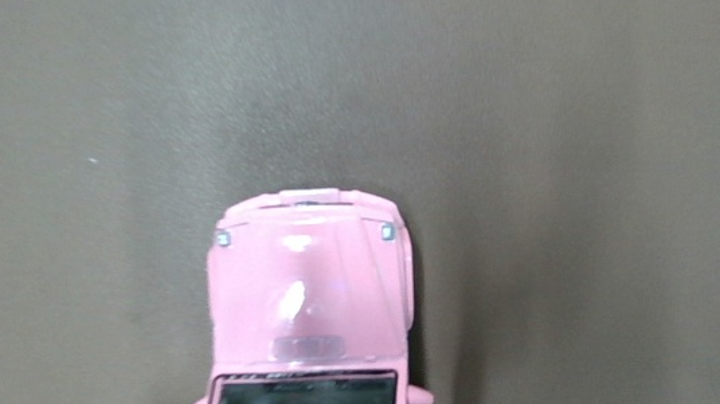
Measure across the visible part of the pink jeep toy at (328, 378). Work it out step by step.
True size ≈ 4.6 cm
Edges: (210, 378), (407, 378)
Size in pixels = 407 - 210 = 197 px
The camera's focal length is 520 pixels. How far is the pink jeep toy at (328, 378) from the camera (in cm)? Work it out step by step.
Depth = focal length * true size / size in pixels = 520 * 4.6 / 197 = 12.1 cm
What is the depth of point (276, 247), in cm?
12.4
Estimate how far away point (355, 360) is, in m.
0.125
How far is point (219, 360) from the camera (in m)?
0.126
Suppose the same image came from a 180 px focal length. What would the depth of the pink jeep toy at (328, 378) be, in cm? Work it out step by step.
Depth = focal length * true size / size in pixels = 180 * 4.6 / 197 = 4.2 cm
